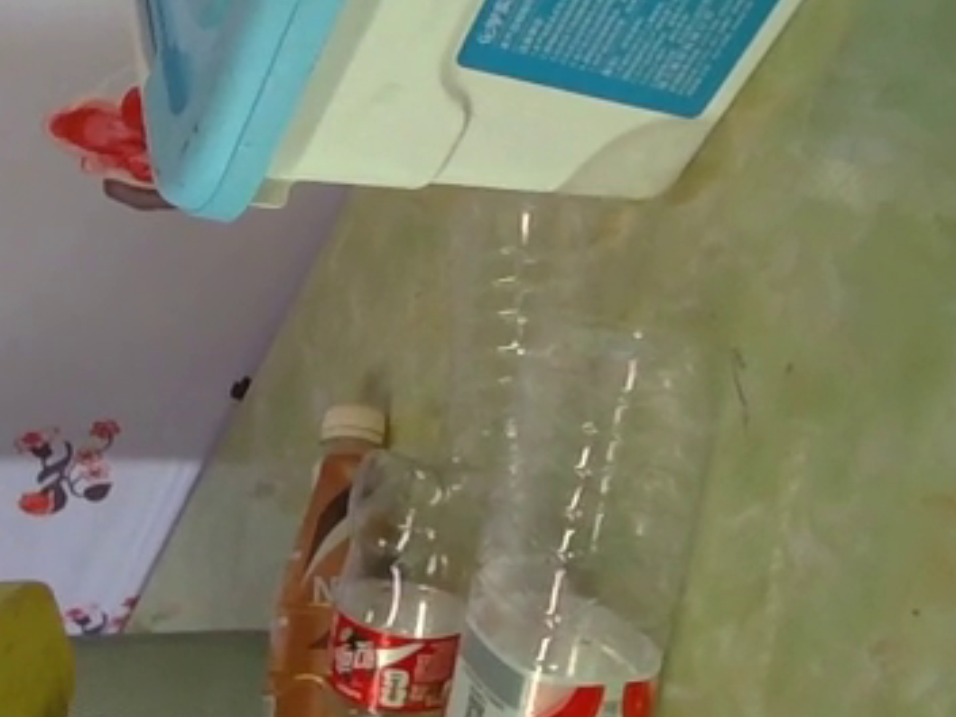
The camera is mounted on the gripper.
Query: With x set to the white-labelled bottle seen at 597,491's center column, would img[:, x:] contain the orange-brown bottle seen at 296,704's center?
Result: No.
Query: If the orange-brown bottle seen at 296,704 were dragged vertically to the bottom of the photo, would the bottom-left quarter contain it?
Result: Yes.
